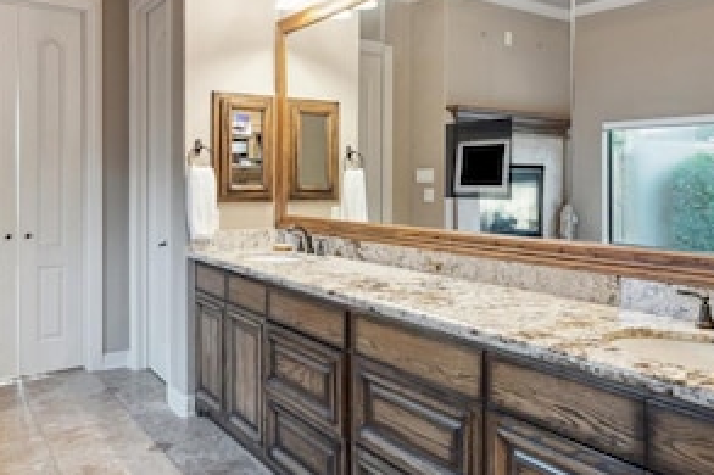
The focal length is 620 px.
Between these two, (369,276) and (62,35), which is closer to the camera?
(369,276)

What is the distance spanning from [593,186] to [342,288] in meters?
0.88

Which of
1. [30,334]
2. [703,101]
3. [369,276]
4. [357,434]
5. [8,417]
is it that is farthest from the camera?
[30,334]

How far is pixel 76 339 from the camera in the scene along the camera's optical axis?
389 cm

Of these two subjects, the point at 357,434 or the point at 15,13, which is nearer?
the point at 357,434

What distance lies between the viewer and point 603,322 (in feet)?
5.65

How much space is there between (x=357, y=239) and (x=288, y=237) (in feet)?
1.67

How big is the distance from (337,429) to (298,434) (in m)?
0.28

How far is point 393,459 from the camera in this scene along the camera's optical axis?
6.34ft

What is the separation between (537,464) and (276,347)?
3.93ft

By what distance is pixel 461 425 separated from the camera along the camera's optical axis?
1.70 meters

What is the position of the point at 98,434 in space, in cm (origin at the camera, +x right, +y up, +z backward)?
(-127, -95, -299)

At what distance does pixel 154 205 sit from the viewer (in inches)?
139

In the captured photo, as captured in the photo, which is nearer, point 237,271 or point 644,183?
point 644,183

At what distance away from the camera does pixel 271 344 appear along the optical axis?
249 centimetres

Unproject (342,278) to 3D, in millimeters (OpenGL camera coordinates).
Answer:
(-71, -148, -2392)

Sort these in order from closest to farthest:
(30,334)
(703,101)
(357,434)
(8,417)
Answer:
(703,101)
(357,434)
(8,417)
(30,334)

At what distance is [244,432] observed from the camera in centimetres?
273

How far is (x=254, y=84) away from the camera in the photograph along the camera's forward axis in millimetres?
3257

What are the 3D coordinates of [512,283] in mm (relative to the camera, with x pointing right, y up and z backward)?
(529, -149, -2240)

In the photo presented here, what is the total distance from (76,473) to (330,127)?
1949 mm

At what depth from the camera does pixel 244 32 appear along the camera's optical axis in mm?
3197

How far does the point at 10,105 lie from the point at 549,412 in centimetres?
345
